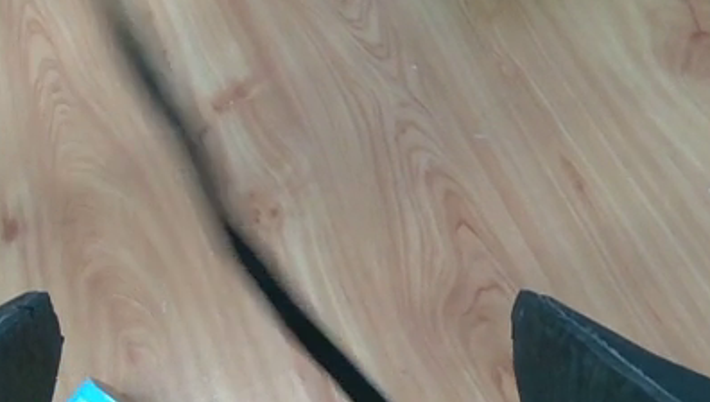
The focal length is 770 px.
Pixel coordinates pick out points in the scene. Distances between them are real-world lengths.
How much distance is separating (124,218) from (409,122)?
18.7 centimetres

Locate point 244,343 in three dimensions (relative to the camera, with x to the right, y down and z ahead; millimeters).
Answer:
(-63, 80, 427)

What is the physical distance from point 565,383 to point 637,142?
0.351m

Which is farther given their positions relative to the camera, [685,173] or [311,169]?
[311,169]

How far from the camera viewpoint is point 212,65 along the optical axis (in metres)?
0.516

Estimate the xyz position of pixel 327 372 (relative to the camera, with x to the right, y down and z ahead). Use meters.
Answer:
(-0.016, 0.092, 0.413)

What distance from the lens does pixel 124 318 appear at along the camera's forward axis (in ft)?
1.458

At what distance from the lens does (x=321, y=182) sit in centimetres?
46.5

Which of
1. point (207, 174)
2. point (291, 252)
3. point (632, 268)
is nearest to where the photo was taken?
point (632, 268)

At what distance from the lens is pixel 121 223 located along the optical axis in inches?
18.63

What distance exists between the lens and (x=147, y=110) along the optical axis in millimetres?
508

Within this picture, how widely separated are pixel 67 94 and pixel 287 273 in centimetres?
21.7

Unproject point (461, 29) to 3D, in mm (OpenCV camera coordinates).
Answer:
(66, -108, 497)

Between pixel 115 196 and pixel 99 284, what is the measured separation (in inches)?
2.36

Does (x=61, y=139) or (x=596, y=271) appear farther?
(x=61, y=139)

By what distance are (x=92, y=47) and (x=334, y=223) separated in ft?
0.763

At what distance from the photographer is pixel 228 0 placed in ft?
1.766

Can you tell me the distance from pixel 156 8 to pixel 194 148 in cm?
12.6

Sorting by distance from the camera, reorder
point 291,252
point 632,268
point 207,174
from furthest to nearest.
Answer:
point 207,174
point 291,252
point 632,268

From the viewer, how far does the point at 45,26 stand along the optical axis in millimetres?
556

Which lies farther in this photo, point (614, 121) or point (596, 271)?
point (614, 121)

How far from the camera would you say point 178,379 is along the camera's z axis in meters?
0.423

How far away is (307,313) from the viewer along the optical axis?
0.430m
